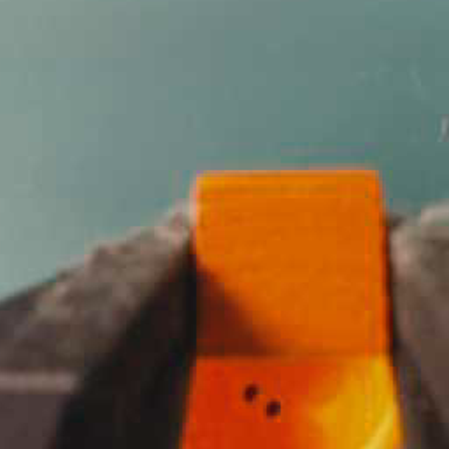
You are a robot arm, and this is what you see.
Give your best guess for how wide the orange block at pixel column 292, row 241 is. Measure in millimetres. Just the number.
23
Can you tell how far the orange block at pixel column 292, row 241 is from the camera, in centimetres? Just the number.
14.1
